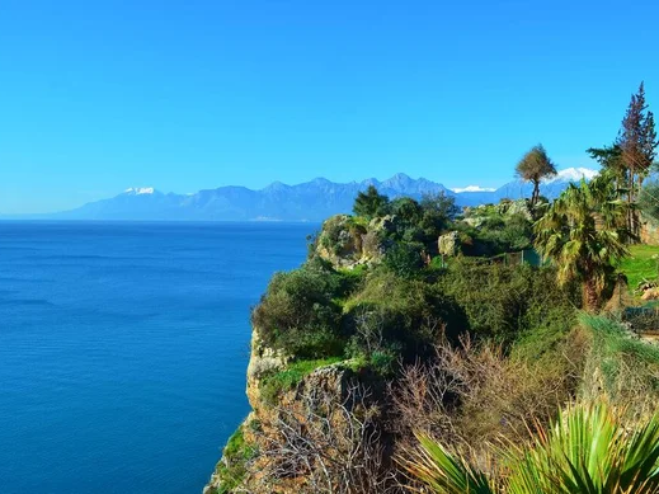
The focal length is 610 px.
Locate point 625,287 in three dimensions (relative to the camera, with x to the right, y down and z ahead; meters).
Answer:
(9.97, 1.37, 20.46)

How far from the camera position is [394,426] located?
16.0 meters

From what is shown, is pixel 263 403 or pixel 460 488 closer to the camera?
pixel 460 488

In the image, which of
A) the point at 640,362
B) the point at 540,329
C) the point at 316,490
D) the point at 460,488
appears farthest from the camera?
the point at 540,329

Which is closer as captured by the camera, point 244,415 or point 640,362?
point 640,362

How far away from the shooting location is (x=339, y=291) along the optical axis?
79.8 ft

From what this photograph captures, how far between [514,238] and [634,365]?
2033cm

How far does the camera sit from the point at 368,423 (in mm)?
16185

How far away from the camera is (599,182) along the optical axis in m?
17.5

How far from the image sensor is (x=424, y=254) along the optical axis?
28.3 meters

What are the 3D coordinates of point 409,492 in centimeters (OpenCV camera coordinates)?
(172, 526, 1312)

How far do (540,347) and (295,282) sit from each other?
328 inches

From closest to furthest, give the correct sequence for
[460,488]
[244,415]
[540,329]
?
[460,488]
[540,329]
[244,415]

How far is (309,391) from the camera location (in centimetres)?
1620

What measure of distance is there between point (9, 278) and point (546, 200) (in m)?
59.7

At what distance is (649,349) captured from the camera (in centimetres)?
1213

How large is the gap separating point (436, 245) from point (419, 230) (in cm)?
110

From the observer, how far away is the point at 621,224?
18205 millimetres

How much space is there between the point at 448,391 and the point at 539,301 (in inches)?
228

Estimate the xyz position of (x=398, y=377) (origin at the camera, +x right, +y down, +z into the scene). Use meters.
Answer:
(2.06, 3.92, 18.32)

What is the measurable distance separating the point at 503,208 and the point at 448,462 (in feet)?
129

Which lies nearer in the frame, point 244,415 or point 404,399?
point 404,399

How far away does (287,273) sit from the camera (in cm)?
2232
